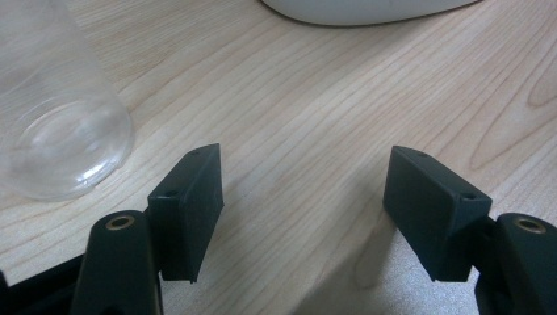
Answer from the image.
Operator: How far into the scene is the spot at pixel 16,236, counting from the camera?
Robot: Close to 0.099 m.
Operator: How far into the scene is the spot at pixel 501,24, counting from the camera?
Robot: Close to 0.158 m.
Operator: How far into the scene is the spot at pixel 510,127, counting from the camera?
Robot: Close to 0.124 m.
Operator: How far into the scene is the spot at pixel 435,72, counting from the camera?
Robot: Close to 0.139 m.
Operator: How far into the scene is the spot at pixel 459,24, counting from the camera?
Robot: Close to 0.157 m.
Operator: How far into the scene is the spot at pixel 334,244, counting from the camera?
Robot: Close to 0.099 m.
